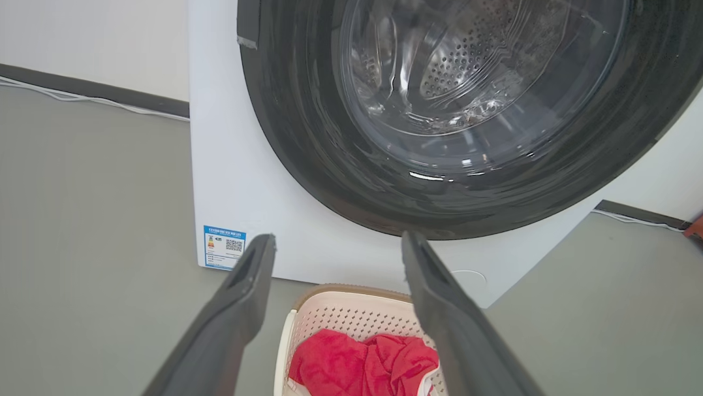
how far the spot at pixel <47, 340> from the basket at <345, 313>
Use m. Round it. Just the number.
0.47

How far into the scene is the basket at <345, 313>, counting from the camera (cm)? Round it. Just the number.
54

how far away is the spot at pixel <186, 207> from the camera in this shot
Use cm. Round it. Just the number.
77

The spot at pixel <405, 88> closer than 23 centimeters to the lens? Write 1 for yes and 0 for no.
0

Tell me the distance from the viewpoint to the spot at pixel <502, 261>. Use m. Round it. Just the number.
0.63

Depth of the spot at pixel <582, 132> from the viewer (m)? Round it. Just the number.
0.42

